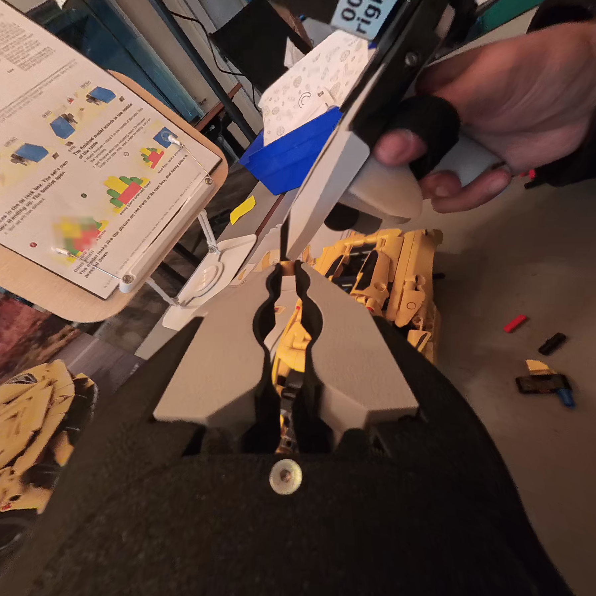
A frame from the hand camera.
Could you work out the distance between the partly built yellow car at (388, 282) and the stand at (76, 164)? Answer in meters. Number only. 0.430
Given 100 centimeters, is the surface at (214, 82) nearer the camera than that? yes
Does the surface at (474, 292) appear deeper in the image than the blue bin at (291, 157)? no
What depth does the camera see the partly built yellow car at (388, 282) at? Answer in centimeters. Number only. 21.1
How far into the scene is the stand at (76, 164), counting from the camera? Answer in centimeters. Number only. 35.1
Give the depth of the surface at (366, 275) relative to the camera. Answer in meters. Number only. 0.209
